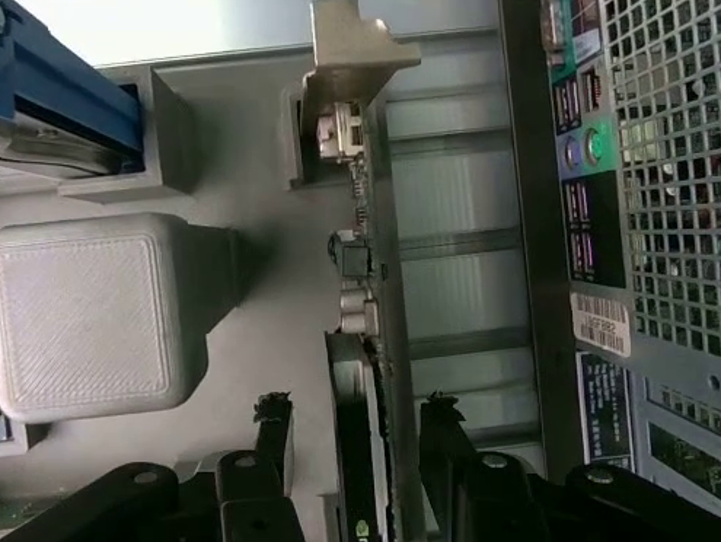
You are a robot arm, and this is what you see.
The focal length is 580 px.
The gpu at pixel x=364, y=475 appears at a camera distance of 0.150 m.
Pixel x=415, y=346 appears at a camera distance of 0.230 m.
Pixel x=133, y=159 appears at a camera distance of 0.175 m.
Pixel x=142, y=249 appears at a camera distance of 0.078 m.
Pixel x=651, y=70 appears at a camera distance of 0.154 m.
